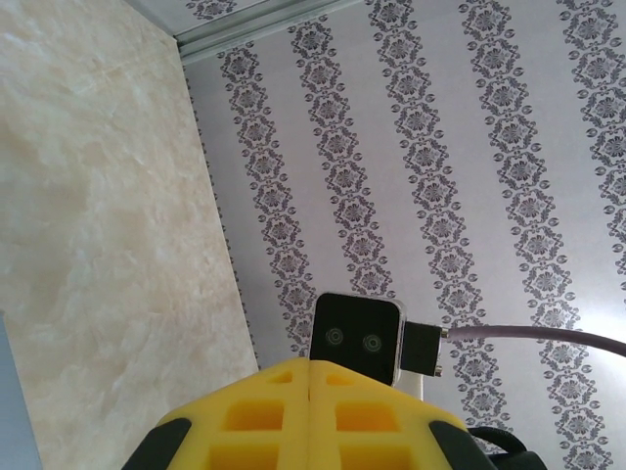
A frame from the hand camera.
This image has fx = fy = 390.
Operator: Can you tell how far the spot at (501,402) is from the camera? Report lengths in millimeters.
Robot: ~634 millimeters.
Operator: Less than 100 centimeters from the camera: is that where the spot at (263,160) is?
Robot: Yes.
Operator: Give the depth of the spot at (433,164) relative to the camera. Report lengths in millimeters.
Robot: ~624 millimeters.
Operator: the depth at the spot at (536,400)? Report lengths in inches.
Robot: ~24.5 inches.
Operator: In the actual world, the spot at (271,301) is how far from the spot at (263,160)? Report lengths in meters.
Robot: ~0.250 meters.
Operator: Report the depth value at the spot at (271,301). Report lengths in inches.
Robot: ~27.2 inches.
